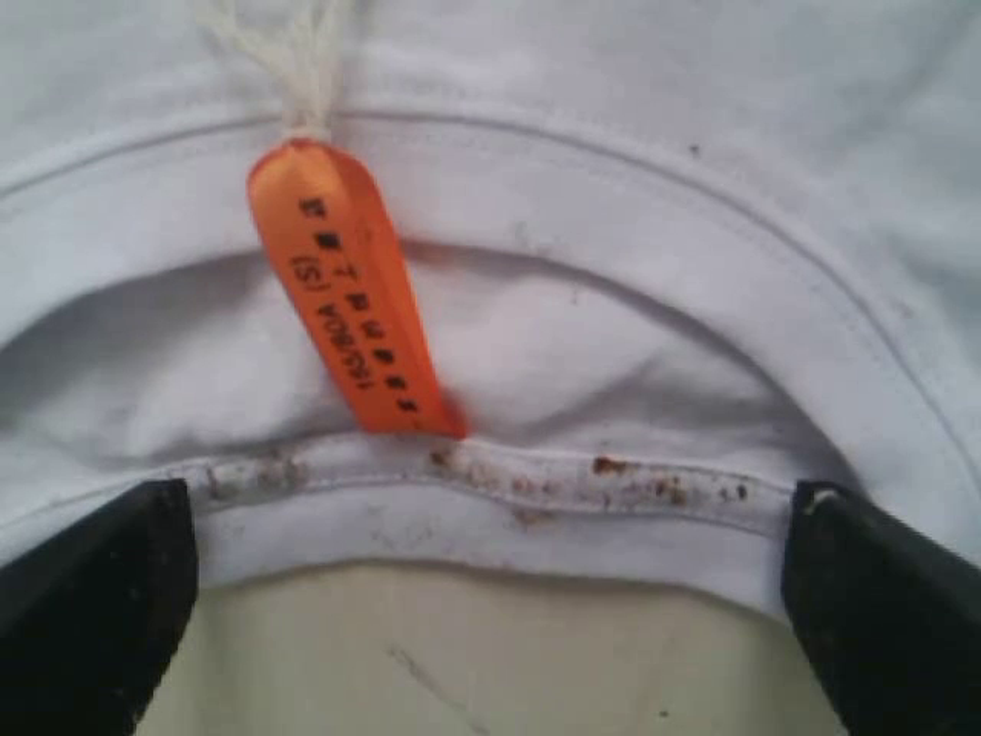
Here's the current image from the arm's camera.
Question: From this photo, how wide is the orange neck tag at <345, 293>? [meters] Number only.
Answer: 0.016

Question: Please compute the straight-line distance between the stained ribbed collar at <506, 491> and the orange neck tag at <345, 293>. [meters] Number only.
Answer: 0.046

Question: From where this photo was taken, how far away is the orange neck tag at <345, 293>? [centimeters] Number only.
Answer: 10.7

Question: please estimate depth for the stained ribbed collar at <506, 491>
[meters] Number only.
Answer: 0.129

